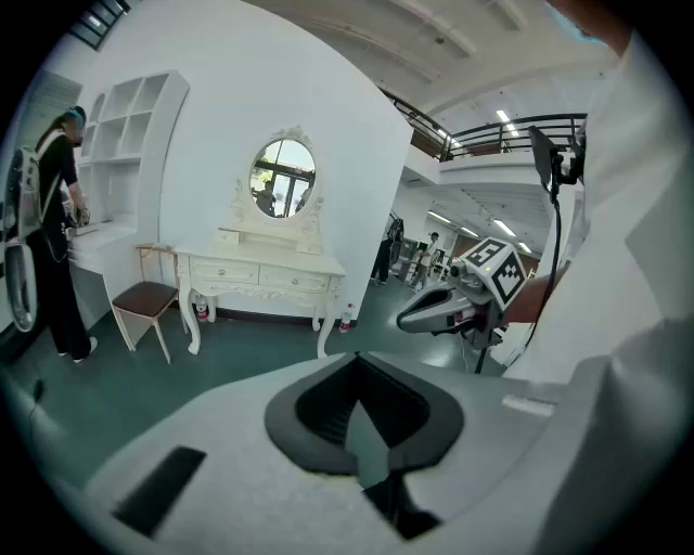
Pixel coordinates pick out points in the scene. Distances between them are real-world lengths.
**How far is the spot at pixel column 466, row 146 located from the spot at pixel column 301, row 310? Tell me briefly.**
Somewhere around 4.33 m.

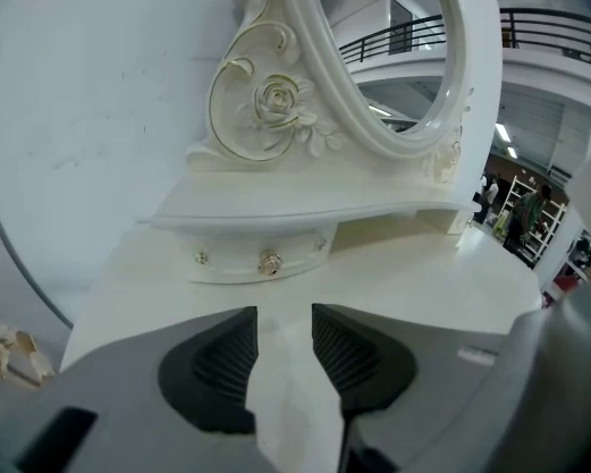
**How far is the spot at pixel column 406, row 301 located from the spot at pixel column 310, row 128? Tell me briefly.**
Somewhere around 0.28 m.

